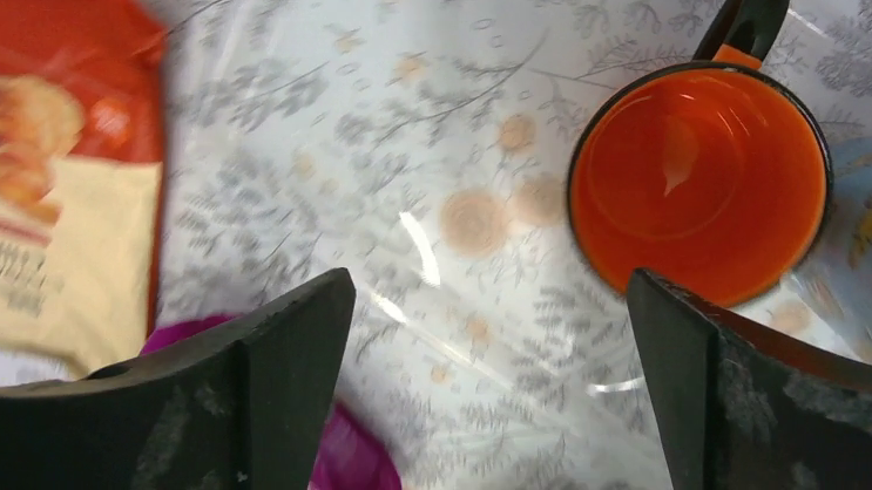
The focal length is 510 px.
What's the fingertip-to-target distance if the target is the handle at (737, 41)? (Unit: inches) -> 5in.
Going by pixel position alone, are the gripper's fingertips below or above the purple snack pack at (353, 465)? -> Above.
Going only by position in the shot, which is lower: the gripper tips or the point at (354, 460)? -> The point at (354, 460).
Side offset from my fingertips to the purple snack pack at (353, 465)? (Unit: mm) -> Left by 87mm.
